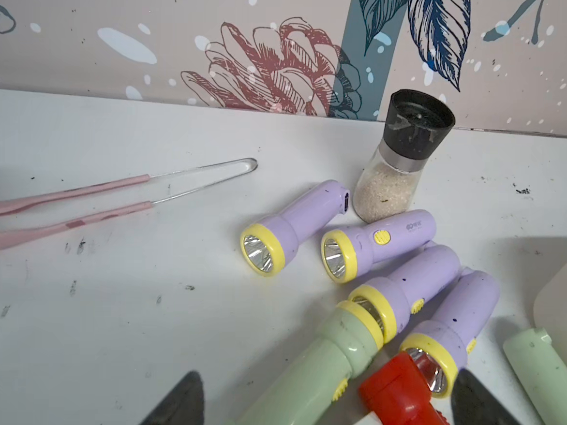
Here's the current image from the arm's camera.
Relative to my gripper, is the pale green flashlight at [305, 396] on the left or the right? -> Left
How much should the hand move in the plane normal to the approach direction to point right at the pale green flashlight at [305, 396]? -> 0.013 m left / 0.108 m down
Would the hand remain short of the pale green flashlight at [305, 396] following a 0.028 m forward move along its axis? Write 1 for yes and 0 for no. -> 1
